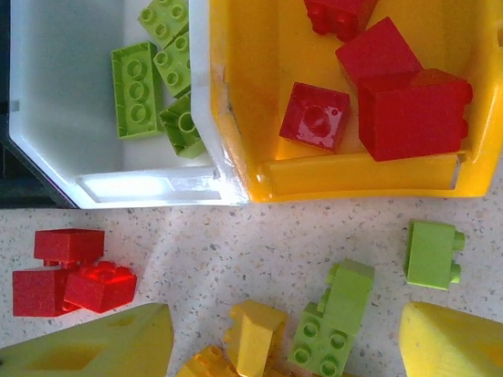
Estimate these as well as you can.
remaining end effector advance to the green brick at (x=137, y=84)? Use meters. roughly 0.184 m
How far left/right must the TCP travel to sit in line with the green brick at (x=137, y=84)? Use meters. 0.101 m left
How far does the arm still need to advance before the fingertips are even with the yellow bin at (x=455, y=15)? Use meters. roughly 0.127 m
Tell me how to nudge the arm so it's aiming right at the yellow bin. Use meters. 0.085 m right, then 0.072 m up
